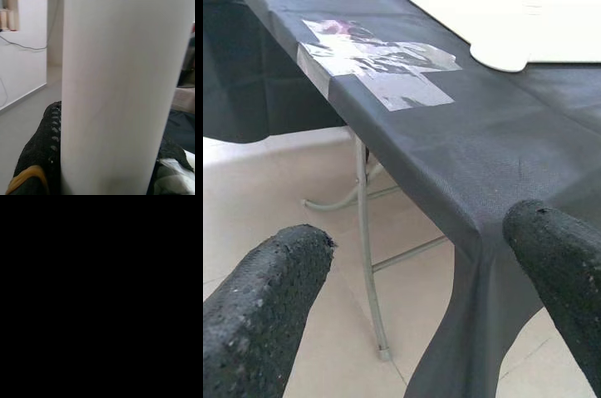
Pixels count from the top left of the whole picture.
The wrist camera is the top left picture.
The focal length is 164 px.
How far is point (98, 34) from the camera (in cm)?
5.3
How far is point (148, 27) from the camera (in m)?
0.050
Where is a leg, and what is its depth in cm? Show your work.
Position in the image: (122, 97)
Endpoints: (61, 95), (172, 98)
Apparent size = √((172 − 61)² + (98 − 95)²) = 111 px
Actual size ≈ 4.2 cm
Depth = focal length × actual size ÷ apparent size = 164 × 4.2 ÷ 111 = 6.2 cm
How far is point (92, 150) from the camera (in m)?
0.059
